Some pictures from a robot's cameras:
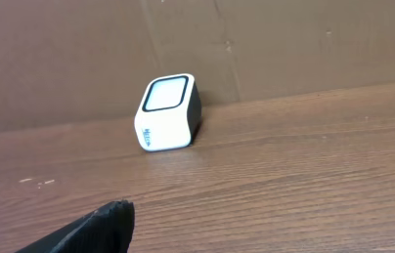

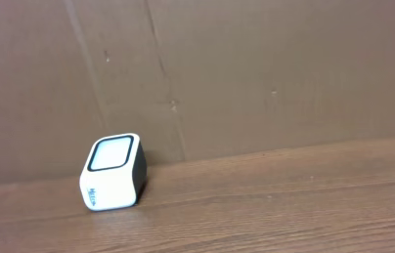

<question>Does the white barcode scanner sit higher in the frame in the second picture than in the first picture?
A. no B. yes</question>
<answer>A. no</answer>
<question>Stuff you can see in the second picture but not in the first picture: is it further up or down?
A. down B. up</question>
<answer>B. up</answer>
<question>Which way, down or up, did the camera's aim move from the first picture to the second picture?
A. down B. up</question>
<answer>B. up</answer>
